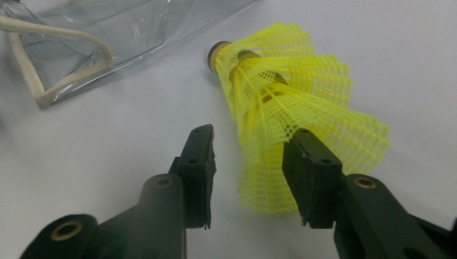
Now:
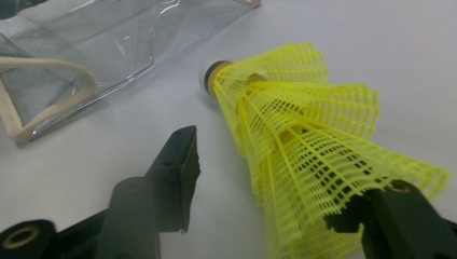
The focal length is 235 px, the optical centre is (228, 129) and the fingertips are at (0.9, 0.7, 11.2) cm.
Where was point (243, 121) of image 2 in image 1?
[236, 89]
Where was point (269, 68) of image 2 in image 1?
[265, 47]
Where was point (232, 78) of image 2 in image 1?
[230, 54]
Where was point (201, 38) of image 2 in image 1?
[208, 23]
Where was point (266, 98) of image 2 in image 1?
[256, 70]
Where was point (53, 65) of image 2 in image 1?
[78, 36]
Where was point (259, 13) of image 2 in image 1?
[263, 4]
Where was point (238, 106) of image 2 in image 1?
[233, 76]
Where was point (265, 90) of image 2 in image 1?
[257, 63]
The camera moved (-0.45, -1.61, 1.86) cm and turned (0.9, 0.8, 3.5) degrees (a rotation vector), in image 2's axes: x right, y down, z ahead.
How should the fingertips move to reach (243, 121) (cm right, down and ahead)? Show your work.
Same point in image 1: (236, 89)
Lens distortion: small
With the camera's turn undone = (236, 89) rotated by (-0.9, -0.8, -3.5) degrees = (230, 92)
Shift in y = 92 − 121 = -29 px
Pixels from centre = 92 − 129 = -37 px
Depth = (focal length × move down − pixels from centre × move ahead) ÷ shift = (235 × (-1.61) − (-37) × 1.86) ÷ (-29) = (-378.35 − (-68.82)) ÷ (-29) = -309.53 ÷ (-29) = 10.7 cm
Right of the camera = (x − centre x) × depth ÷ focal length = (243 − 228) × 10.7 ÷ 235 = 0.7 cm
Down from the camera = (y − centre y) × depth ÷ focal length = (121 − 129) × 10.7 ÷ 235 = -0.4 cm
Offset = (right, down, depth) − fingertips = (0.7, -0.4, 10.7) − (0.9, 0.7, 11.2) = (-0.2, -1.1, -0.5) cm
Between the fingers? maybe
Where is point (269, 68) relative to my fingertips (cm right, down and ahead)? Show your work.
Same point in image 1: (265, 47)
Lens distortion: small
With the camera's turn undone = (265, 47) rotated by (-0.9, -0.8, -3.5) degrees = (257, 49)
Shift in y = 49 − 68 = -19 px
Pixels from centre = 49 − 129 = -80 px
Depth = (focal length × move down − pixels from centre × move ahead) ÷ shift = (235 × (-1.61) − (-80) × 1.86) ÷ (-19) = (-378.35 − (-148.8)) ÷ (-19) = -229.55 ÷ (-19) = 12.1 cm
Right of the camera = (x − centre x) × depth ÷ focal length = (269 − 228) × 12.1 ÷ 235 = 2.1 cm
Down from the camera = (y − centre y) × depth ÷ focal length = (68 − 129) × 12.1 ÷ 235 = -3.1 cm
Offset = (right, down, depth) − fingertips = (2.1, -3.1, 12.1) − (0.9, 0.7, 11.2) = (1.2, -3.8, 0.9) cm
Between the fingers? no
